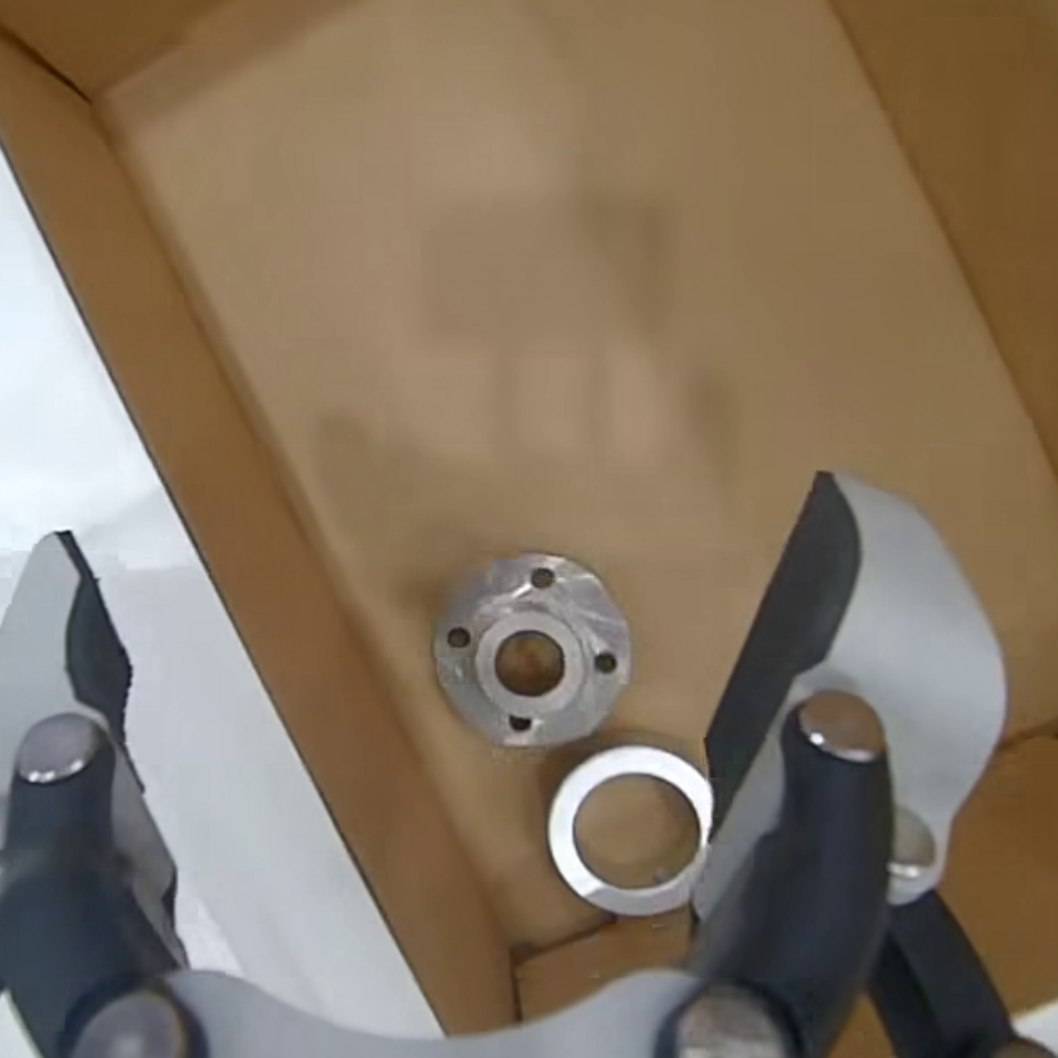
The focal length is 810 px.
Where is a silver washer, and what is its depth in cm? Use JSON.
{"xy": [533, 644], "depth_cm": 22.5}
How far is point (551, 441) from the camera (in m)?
0.228
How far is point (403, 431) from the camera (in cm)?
23.0
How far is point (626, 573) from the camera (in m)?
0.228
